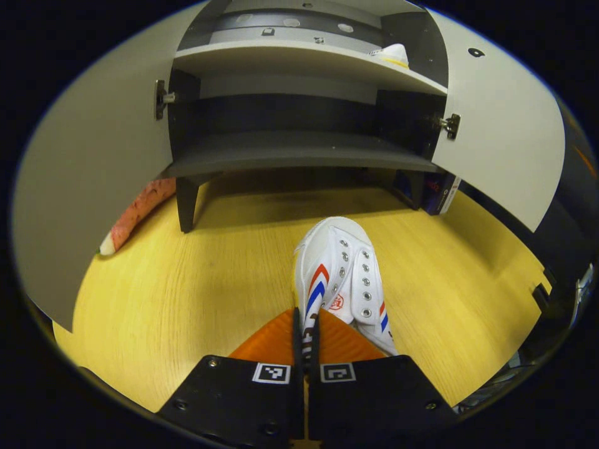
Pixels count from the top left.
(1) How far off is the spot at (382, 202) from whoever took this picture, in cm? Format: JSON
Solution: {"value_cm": 40.5}
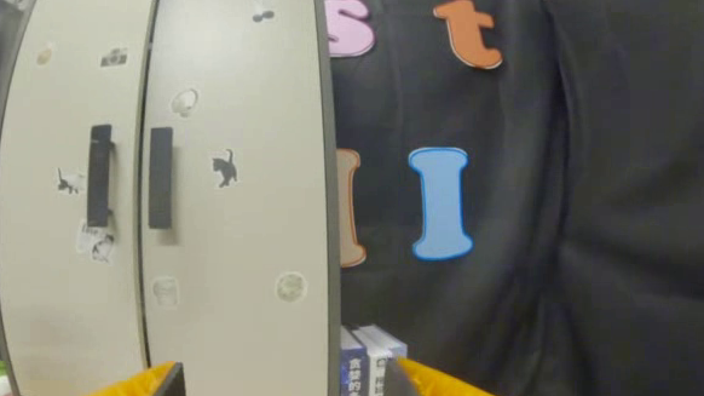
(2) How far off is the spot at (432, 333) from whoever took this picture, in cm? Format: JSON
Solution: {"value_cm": 98.9}
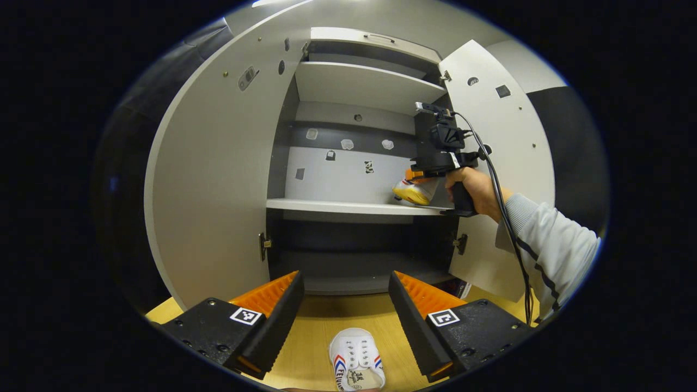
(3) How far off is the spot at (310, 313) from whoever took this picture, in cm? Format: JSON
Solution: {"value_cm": 33.7}
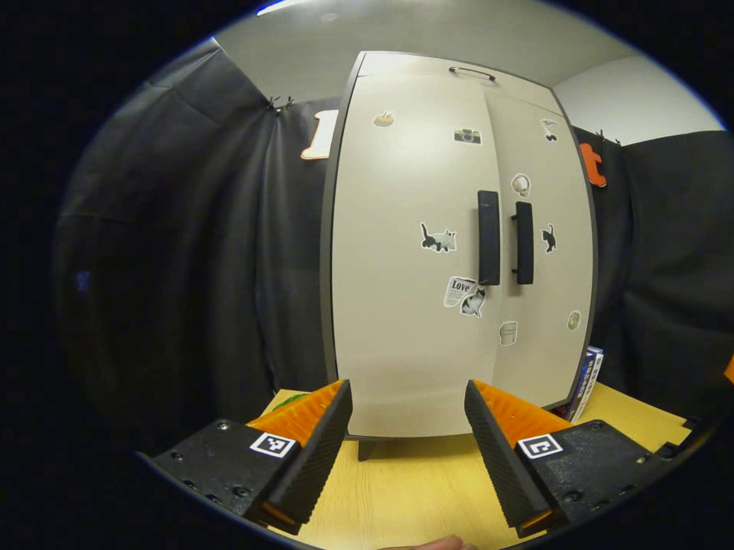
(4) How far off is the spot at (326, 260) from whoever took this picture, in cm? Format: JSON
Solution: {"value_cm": 31.1}
